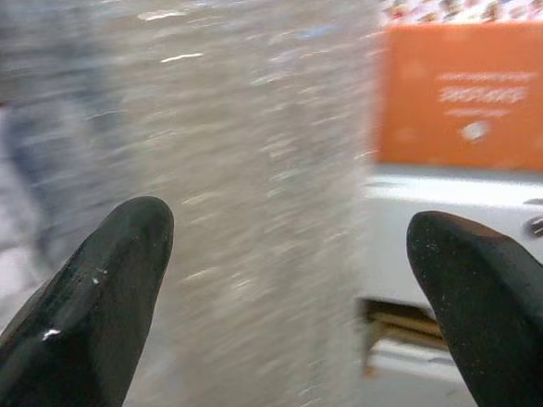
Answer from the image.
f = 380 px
> Tell me the distance between the camera and the spot at pixel (x=137, y=213). I need it in inches.
~3 inches.
> distance from camera to the spot at pixel (x=136, y=222)? I need it in inches.
~3 inches.
> What is the direct line distance between the spot at pixel (x=137, y=213) and the spot at pixel (x=490, y=375)? I need it in inches.
~3 inches.
> How much distance separates the camera from the spot at pixel (x=490, y=375)? I need it in inches.
~3 inches.
